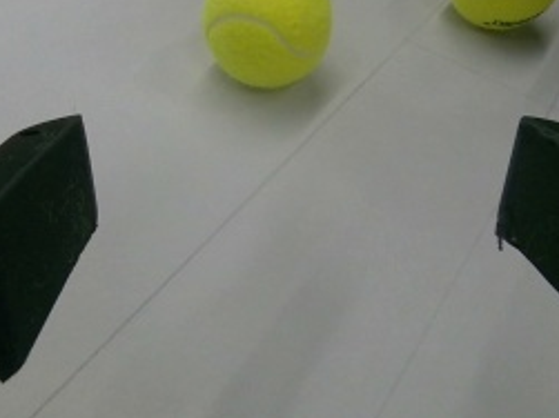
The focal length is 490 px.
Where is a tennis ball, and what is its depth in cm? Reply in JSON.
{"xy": [268, 10], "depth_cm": 21.9}
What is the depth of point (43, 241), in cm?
8.1
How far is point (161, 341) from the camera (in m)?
0.18
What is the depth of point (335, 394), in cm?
17.1
